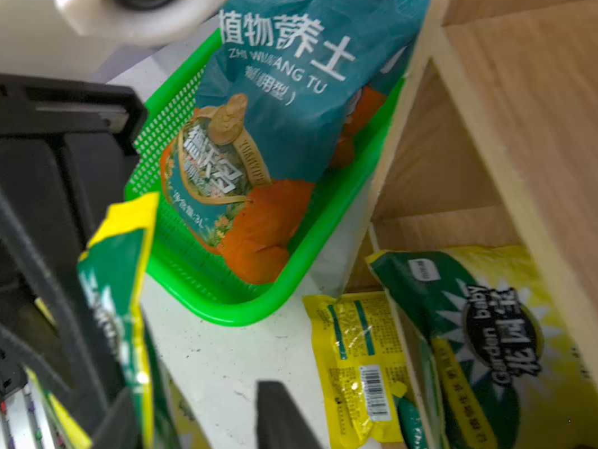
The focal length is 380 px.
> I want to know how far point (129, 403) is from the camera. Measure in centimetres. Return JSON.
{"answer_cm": 7.8}
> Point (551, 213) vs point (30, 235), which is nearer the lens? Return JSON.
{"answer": "point (30, 235)"}
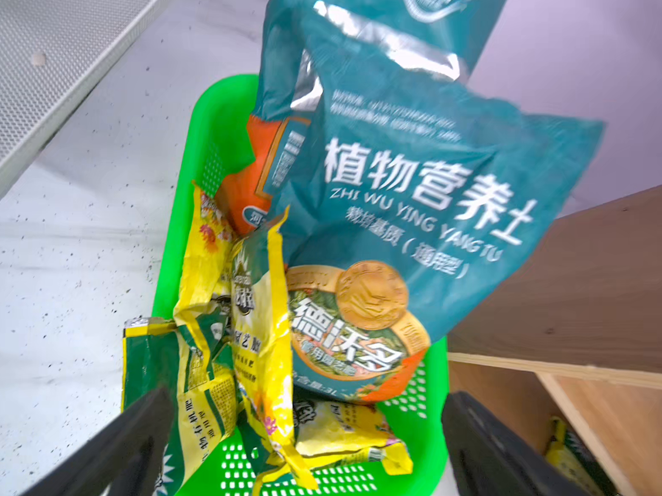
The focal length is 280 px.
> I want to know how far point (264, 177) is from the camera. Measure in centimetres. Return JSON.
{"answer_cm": 25.1}
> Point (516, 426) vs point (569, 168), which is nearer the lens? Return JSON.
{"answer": "point (569, 168)"}
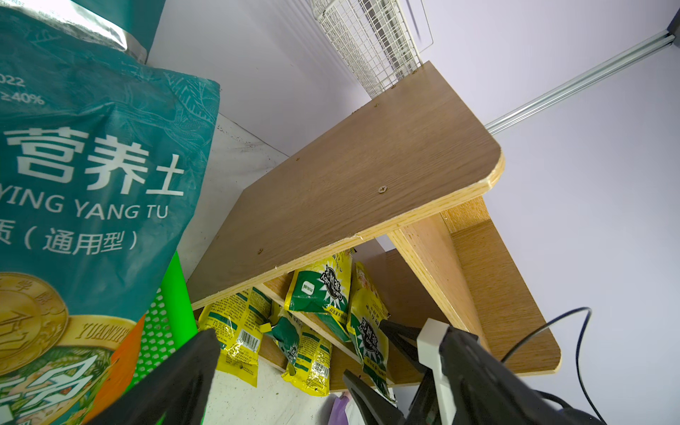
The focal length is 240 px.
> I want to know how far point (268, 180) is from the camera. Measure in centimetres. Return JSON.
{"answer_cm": 43.9}
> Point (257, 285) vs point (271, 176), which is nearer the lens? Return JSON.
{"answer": "point (257, 285)"}
